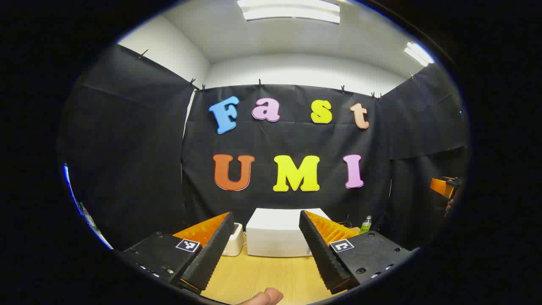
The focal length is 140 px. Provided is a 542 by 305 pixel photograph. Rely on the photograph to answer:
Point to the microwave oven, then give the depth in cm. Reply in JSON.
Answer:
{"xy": [277, 233], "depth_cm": 47.5}

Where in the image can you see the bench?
(271,275)

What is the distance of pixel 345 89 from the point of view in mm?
1021

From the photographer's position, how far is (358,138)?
0.942 metres

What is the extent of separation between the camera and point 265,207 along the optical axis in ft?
2.991

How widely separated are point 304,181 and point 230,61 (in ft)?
6.162

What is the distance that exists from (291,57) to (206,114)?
1333 mm

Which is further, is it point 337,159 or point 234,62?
point 234,62

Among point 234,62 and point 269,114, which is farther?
point 234,62

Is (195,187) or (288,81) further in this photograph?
(288,81)

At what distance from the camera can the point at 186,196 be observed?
0.881m

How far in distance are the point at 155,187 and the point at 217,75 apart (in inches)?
60.62

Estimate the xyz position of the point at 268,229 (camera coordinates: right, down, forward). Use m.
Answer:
(-0.003, 0.345, 0.480)

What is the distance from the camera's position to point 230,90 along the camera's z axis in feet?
3.380

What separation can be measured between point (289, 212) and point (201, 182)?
0.674 meters

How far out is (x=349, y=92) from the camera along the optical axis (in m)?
1.010

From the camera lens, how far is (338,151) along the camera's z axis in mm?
940

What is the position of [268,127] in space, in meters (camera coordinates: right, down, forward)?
(-0.006, -0.236, 0.986)

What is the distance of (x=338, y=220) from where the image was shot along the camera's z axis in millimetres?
835
